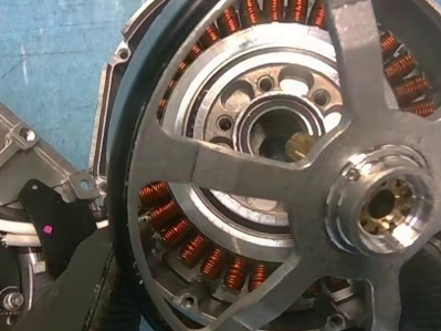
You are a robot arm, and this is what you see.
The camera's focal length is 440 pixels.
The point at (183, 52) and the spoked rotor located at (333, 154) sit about 30 mm from each other.
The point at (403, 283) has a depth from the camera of 86 mm.
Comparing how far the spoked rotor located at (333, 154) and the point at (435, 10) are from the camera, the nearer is the spoked rotor located at (333, 154).
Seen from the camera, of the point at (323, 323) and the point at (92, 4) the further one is the point at (92, 4).
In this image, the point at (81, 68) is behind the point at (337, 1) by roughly 60 mm.
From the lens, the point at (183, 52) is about 69 mm away.
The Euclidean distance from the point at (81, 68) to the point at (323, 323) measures 98 mm.
